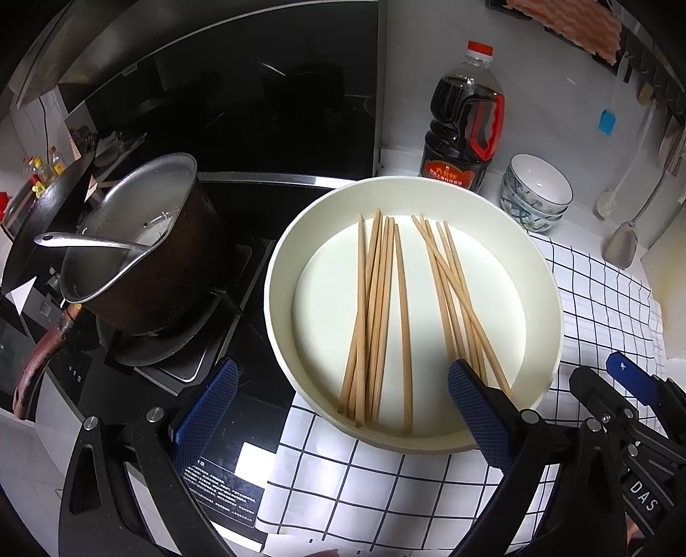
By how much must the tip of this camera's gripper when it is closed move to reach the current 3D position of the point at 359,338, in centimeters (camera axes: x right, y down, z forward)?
(1.6, 1.3, 11.1)

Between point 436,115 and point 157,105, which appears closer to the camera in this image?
point 436,115

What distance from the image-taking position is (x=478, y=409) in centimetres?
7.9

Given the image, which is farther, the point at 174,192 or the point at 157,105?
the point at 157,105

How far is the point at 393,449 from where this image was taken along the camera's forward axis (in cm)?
14.9

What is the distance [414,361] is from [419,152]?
354 millimetres

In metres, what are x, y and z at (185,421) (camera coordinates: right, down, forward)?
(-0.048, 0.041, 0.062)

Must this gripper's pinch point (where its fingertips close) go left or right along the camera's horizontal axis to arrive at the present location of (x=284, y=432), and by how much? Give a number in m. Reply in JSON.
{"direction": "left", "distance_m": 0.054}

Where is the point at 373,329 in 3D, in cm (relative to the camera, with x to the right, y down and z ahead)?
(2.9, 4.2, 25.2)

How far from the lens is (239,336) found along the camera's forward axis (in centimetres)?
27.9

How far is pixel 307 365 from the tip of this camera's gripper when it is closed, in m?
0.119

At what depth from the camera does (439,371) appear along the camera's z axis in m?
0.231

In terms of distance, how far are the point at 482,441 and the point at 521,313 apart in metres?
0.248

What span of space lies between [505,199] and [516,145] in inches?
4.41

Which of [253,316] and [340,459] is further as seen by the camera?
[253,316]

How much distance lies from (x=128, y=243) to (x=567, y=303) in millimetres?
587

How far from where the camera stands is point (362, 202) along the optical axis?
1.009 feet

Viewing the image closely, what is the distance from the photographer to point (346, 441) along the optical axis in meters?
0.218

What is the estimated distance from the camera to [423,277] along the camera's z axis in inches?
11.29

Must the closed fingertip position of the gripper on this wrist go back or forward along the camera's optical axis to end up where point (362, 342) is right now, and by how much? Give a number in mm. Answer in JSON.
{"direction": "forward", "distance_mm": 108}

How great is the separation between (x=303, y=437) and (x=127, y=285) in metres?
0.200

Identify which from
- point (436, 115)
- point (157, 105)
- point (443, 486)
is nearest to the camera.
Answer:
point (443, 486)

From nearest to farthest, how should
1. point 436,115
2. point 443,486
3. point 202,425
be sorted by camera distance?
point 202,425 → point 443,486 → point 436,115

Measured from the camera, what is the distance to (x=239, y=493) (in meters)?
0.188

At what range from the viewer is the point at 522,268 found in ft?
0.855

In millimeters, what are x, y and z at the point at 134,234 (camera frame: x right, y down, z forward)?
(-287, -72, 273)

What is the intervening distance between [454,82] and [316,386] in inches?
14.53
